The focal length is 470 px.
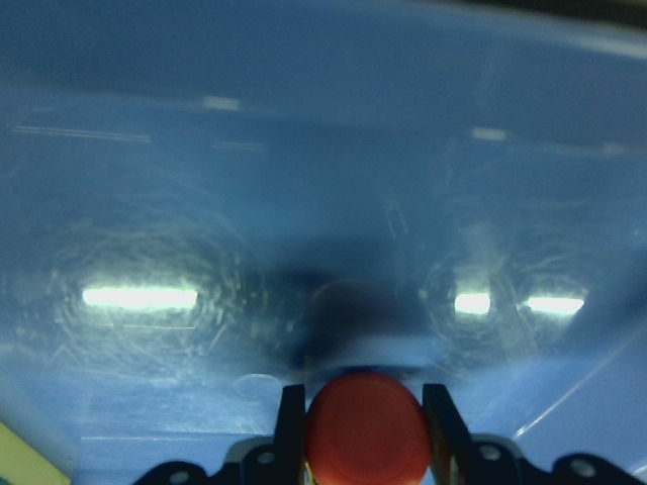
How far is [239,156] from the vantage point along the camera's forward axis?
88 millimetres

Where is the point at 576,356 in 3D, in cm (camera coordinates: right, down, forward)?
(8.2, 3.7, 15.4)

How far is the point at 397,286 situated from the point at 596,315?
0.07 metres

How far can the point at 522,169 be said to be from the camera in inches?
3.72

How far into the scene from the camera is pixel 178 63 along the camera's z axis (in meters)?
0.07

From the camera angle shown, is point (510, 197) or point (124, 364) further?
point (124, 364)

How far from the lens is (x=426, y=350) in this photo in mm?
146

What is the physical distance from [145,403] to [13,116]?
112 millimetres

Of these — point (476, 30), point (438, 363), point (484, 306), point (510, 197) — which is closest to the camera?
point (476, 30)

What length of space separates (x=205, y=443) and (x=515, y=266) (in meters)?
0.14

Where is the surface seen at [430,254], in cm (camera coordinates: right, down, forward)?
(2.5, 0.2, 11.1)

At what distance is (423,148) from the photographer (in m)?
0.09

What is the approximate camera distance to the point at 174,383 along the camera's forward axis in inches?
6.01

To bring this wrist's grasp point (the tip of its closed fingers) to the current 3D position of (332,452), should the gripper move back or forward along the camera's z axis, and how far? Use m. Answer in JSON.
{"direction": "back", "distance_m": 0.029}

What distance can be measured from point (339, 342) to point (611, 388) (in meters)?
0.10

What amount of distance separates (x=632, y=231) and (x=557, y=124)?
0.04 meters

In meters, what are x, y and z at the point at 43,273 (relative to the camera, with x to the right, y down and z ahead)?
(-0.066, 0.007, 0.110)

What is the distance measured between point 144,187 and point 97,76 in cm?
2.3

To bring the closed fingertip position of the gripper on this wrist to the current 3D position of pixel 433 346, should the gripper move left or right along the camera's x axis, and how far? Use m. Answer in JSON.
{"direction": "right", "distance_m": 0.021}

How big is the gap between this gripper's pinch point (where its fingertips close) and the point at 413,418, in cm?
2.8

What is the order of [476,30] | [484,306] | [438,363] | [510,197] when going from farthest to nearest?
[438,363]
[484,306]
[510,197]
[476,30]

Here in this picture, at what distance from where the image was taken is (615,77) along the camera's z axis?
0.08 meters

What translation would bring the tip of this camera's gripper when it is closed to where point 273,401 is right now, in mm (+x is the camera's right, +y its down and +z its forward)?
(-31, -2, 4)

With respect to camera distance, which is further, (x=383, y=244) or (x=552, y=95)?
(x=383, y=244)

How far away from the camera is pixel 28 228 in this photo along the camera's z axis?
10.0 cm

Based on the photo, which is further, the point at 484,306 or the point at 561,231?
the point at 484,306

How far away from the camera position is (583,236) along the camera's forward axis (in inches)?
4.43
